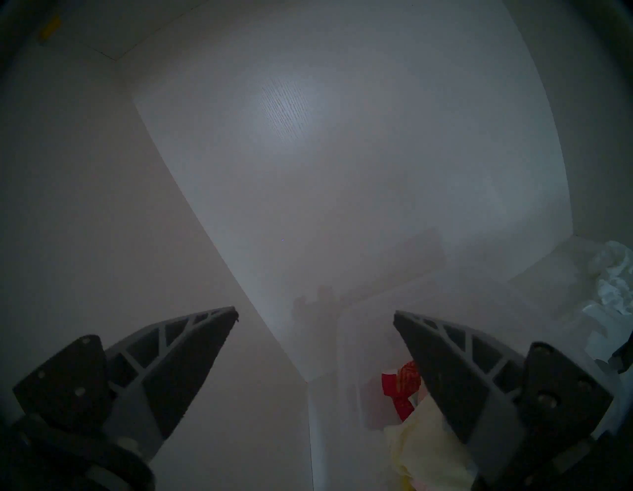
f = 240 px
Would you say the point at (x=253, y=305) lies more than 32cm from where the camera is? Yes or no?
Yes
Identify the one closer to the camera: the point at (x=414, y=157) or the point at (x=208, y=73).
The point at (x=208, y=73) sits closer.
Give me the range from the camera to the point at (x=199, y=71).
43.4cm.
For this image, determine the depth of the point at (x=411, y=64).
Maybe 46.6cm.
